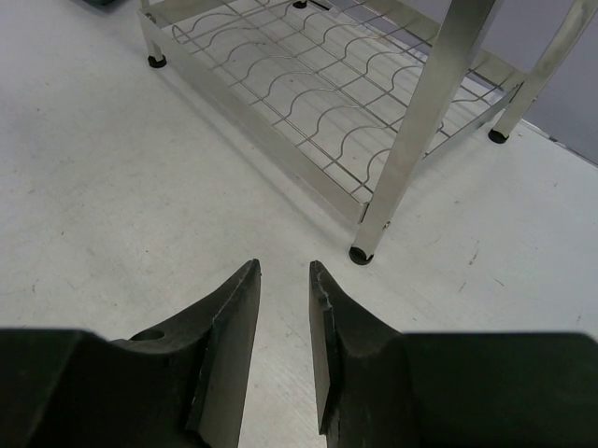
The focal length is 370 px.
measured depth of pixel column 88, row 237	347 millimeters
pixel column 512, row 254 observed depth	370 millimeters
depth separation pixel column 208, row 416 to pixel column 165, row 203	306 millimeters
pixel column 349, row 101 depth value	474 millimeters
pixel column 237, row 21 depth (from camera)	553 millimeters
